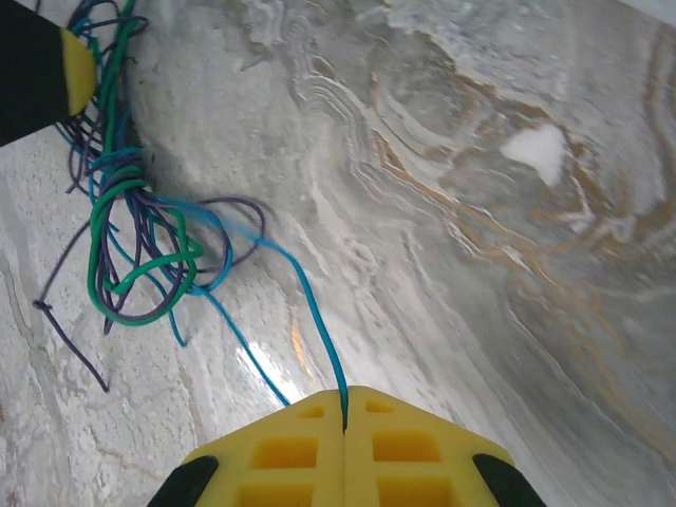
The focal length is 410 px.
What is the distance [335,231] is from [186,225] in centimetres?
7.5

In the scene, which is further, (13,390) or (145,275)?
(13,390)

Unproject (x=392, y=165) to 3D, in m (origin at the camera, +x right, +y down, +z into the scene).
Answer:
(0.020, -0.034, 0.159)

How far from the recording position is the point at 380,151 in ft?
0.529

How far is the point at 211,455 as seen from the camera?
2.54 inches

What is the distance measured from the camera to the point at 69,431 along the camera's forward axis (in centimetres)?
20.0

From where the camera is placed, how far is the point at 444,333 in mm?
143

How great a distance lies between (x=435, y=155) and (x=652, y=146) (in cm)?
6.7

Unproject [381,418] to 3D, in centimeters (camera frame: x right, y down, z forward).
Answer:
(0.8, 3.0, 7.5)

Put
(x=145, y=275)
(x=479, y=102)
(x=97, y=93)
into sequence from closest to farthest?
(x=479, y=102)
(x=145, y=275)
(x=97, y=93)

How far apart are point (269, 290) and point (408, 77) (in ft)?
0.333

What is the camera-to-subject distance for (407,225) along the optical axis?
0.153 metres

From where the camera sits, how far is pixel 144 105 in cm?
21.2

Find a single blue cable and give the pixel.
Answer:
(313,308)

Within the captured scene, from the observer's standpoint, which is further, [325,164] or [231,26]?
[231,26]

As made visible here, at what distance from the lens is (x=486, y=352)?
13.7 cm

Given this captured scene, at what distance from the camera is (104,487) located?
0.187 meters

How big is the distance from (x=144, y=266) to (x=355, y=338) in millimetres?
91
